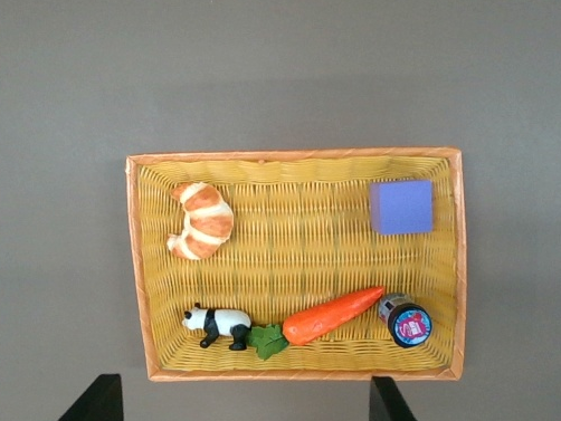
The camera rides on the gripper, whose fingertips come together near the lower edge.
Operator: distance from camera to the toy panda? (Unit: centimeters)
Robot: roughly 57.2 centimeters
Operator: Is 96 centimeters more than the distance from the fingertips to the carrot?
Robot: yes
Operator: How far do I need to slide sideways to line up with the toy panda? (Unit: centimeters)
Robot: left: 4.6 centimeters
